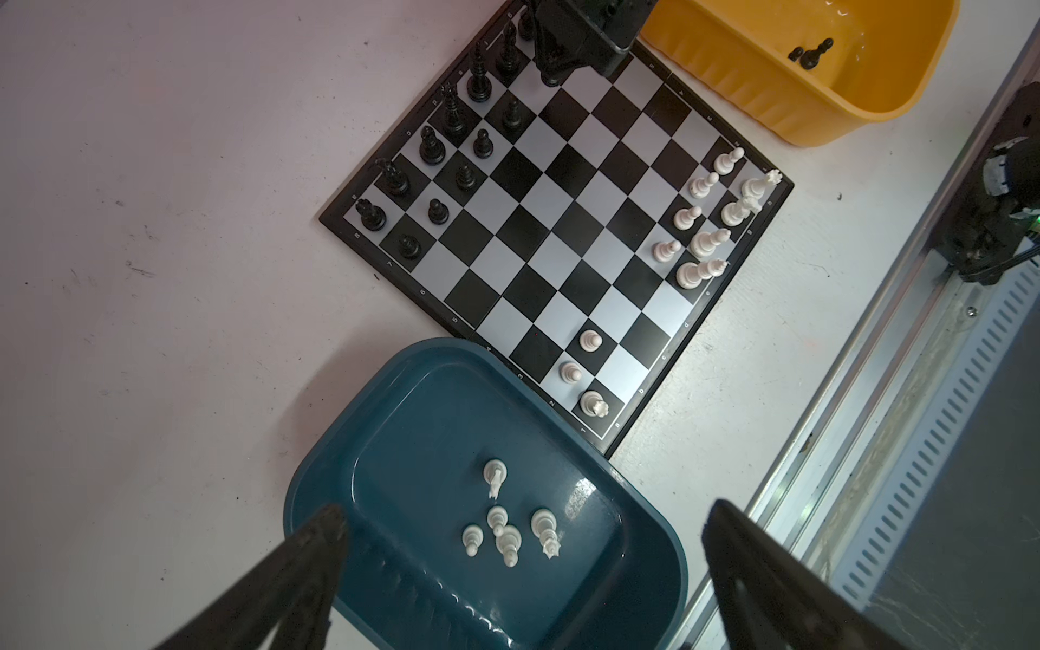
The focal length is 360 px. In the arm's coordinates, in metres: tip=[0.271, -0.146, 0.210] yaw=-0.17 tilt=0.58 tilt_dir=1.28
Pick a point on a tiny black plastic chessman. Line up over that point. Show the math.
Tiny black plastic chessman: at (431, 147)
Where the gripper would land: (498, 416)
Offset right in the image ≈ -0.052 m
Offset up in the image ≈ 0.190 m
Image right, in the arm's axes = (cos(yaw), sin(yaw)) = (cos(-0.17), sin(-0.17)) = (0.986, -0.169)
Image up, in the arm's axes = (-sin(yaw), cos(yaw)) = (0.169, 0.986)
Move = offset right × image right + offset up × image up = -0.052 × (0.986, -0.169) + 0.190 × (0.169, 0.986) = (-0.019, 0.196) m
New position = tip + move = (0.271, -0.146) + (-0.019, 0.196) = (0.252, 0.050) m
Length of the move = √((-0.019)² + 0.196²) = 0.197 m
Lined up before moving (within 0.02 m)? 0.197 ≥ 0.02, so no
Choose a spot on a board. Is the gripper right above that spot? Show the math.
Board: at (536, 267)
Where the gripper would land: (498, 416)
Offset right in the image ≈ 0.030 m
Offset up in the image ≈ 0.111 m
Image right, in the arm's axes = (cos(yaw), sin(yaw)) = (cos(-0.17), sin(-0.17)) = (0.986, -0.169)
Image up, in the arm's axes = (-sin(yaw), cos(yaw)) = (0.169, 0.986)
Move = offset right × image right + offset up × image up = 0.030 × (0.986, -0.169) + 0.111 × (0.169, 0.986) = (0.048, 0.104) m
New position = tip + move = (0.271, -0.146) + (0.048, 0.104) = (0.319, -0.042) m
Length of the move = √(0.048² + 0.104²) = 0.115 m
Lined up (within 0.02 m)? 0.115 ≥ 0.02, so no
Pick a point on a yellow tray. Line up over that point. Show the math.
Yellow tray: at (731, 41)
Where the gripper would land: (498, 416)
Offset right in the image ≈ 0.176 m
Offset up in the image ≈ 0.269 m
Image right, in the arm's axes = (cos(yaw), sin(yaw)) = (cos(-0.17), sin(-0.17)) = (0.986, -0.169)
Image up, in the arm's axes = (-sin(yaw), cos(yaw)) = (0.169, 0.986)
Move = offset right × image right + offset up × image up = 0.176 × (0.986, -0.169) + 0.269 × (0.169, 0.986) = (0.219, 0.235) m
New position = tip + move = (0.271, -0.146) + (0.219, 0.235) = (0.490, 0.089) m
Length of the move = √(0.219² + 0.235²) = 0.321 m
Lined up before moving (within 0.02 m)? 0.321 ≥ 0.02, so no
